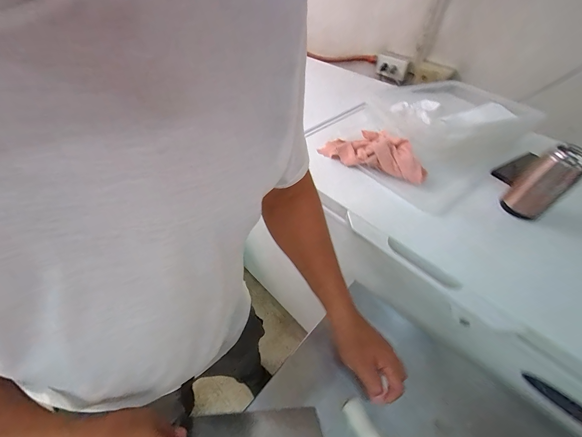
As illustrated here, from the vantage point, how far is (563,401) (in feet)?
1.249

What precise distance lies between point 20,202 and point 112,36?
98mm

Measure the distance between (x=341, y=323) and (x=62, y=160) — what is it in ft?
1.204

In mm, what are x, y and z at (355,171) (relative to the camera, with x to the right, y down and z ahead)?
(153, -111, 589)

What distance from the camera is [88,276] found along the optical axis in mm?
173

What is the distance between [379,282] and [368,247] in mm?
88

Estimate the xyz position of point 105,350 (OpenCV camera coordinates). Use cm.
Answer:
(-15.6, 11.1, 21.2)

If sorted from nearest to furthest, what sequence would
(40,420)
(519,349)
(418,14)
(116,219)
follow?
1. (116,219)
2. (40,420)
3. (519,349)
4. (418,14)

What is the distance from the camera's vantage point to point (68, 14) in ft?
0.350

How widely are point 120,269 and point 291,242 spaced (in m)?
0.259

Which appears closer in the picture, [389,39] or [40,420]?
[40,420]

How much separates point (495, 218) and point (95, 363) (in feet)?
2.182

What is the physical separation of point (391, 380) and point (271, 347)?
1020mm

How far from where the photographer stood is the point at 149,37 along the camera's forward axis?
0.425 feet

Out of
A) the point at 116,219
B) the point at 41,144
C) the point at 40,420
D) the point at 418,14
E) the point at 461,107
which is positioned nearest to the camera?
the point at 41,144

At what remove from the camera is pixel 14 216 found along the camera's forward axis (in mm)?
135

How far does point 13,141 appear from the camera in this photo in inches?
4.71

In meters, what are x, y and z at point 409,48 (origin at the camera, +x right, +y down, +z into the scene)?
(0.502, -0.714, 1.055)

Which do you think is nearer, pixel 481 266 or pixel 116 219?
pixel 116 219

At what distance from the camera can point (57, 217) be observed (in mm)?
146

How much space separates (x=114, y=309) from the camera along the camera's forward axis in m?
0.197

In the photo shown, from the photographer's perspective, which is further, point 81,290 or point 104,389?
point 104,389

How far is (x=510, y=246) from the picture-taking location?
1.665 feet
